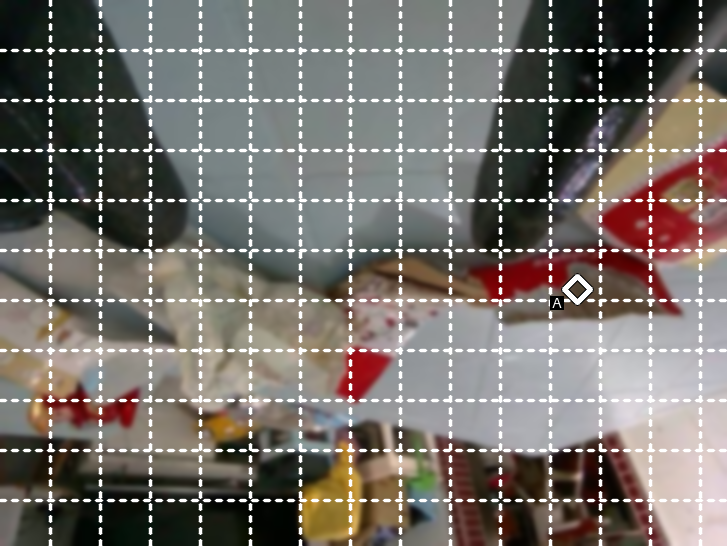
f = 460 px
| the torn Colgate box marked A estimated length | 10.8 centimetres. |
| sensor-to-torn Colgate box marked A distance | 27.0 centimetres. |
